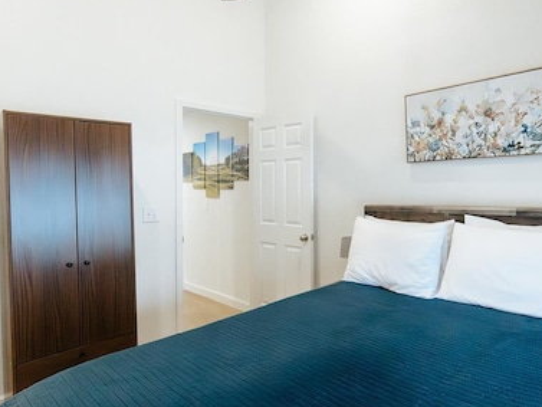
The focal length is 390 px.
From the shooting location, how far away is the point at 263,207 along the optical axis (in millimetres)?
3860

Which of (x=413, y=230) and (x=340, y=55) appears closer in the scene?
(x=413, y=230)

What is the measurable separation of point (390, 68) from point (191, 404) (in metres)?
2.66

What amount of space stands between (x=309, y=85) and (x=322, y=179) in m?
0.88

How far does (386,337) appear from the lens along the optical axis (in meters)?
1.67

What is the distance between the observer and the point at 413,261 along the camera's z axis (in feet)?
7.48

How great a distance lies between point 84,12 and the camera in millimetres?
3005

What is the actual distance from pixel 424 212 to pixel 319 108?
4.58ft

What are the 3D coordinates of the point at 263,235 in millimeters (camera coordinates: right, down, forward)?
(-39, 302, 3876)

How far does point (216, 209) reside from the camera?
4.93 metres

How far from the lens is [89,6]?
303 cm

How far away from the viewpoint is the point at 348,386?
130cm

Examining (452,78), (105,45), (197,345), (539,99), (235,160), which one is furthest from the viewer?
(235,160)

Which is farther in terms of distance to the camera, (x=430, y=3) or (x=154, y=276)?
(x=154, y=276)

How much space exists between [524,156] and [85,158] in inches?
110

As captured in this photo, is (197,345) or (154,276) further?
(154,276)

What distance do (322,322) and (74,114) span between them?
229cm

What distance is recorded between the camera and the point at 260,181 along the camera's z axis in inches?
153

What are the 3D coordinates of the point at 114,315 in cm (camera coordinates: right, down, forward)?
(-101, 74, 285)

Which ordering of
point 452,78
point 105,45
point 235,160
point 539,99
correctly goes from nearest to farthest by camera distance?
point 539,99, point 452,78, point 105,45, point 235,160

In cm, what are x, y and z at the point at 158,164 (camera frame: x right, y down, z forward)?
(-89, -33, 340)

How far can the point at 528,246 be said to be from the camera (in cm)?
182

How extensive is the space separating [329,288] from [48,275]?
170cm
